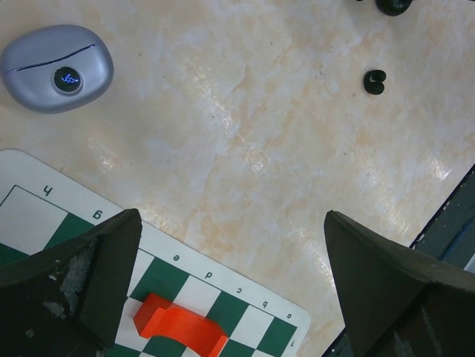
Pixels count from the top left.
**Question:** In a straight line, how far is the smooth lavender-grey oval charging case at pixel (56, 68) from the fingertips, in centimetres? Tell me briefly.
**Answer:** The smooth lavender-grey oval charging case at pixel (56, 68) lies roughly 13.7 cm from the fingertips.

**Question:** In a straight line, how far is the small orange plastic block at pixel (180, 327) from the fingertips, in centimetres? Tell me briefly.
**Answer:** The small orange plastic block at pixel (180, 327) lies roughly 16.3 cm from the fingertips.

